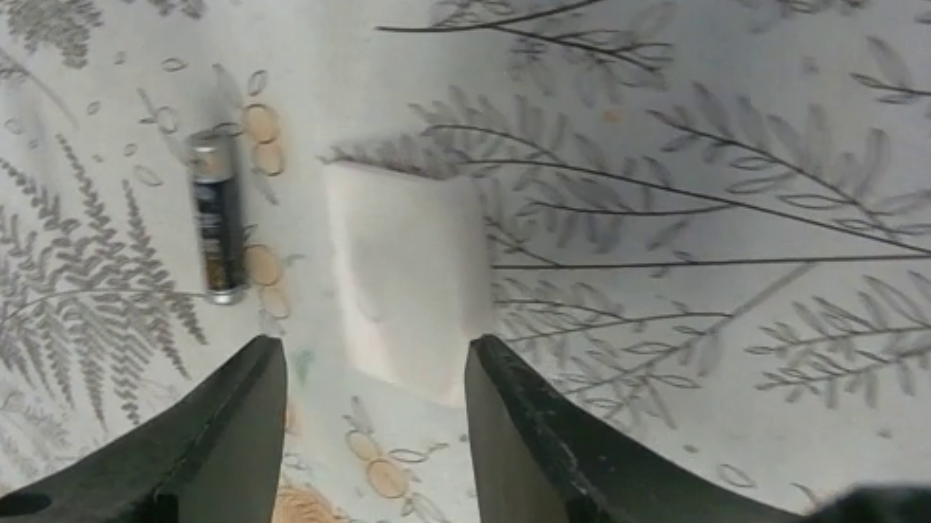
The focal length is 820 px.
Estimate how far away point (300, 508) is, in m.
0.23
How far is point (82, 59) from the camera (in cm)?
20.8
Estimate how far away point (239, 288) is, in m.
0.20
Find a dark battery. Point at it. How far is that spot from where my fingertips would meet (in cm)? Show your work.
Where the fingertips would meet: at (374, 354), depth ~ 14.9 cm
Dark battery: at (219, 207), depth ~ 19.2 cm
Forward = object depth - fingertip depth = 19.2 - 14.9 = 4.3 cm
Right of the fingertips ~ -3.7 cm
Down from the fingertips ~ -2.9 cm
Distance = sqrt(forward**2 + right**2 + down**2) = sqrt(4.3**2 + (-3.7)**2 + (-2.9)**2) = 6.4 cm
